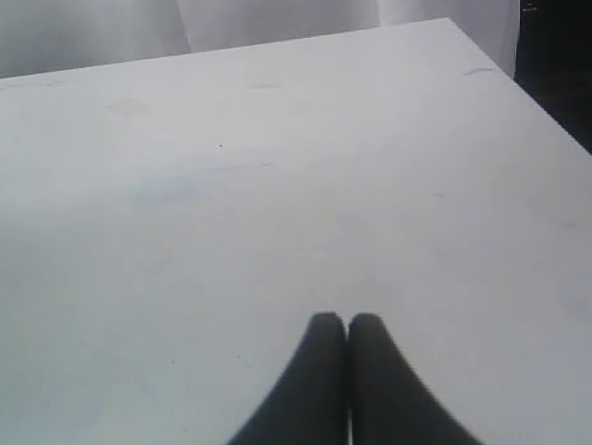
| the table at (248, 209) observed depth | 0.44 m |
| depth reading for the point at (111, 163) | 0.50 m |
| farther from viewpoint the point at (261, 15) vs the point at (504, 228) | the point at (261, 15) |
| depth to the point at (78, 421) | 0.31 m |
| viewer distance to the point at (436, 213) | 0.42 m |
